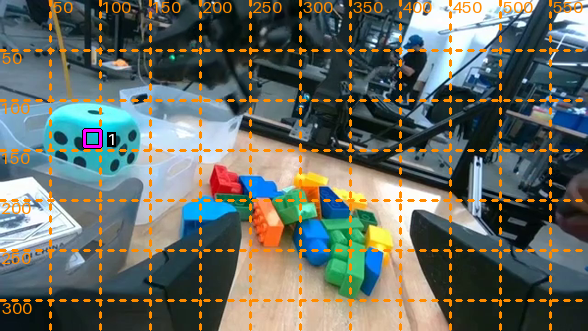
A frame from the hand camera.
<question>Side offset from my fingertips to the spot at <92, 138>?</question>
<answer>left by 0.254 m</answer>
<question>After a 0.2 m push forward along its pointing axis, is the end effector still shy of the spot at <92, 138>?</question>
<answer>yes</answer>
